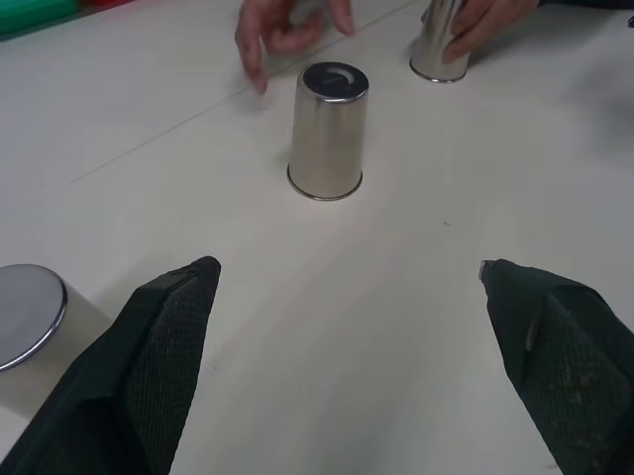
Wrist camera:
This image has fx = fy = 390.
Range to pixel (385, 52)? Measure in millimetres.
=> approx. 407 millimetres
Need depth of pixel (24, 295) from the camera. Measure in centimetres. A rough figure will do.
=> approx. 16 centimetres
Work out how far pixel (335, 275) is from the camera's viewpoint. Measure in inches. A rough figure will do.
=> approx. 10 inches
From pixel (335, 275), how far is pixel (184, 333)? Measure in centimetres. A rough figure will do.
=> approx. 17 centimetres
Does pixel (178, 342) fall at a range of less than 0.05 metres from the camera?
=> no
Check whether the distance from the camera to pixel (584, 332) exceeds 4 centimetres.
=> yes
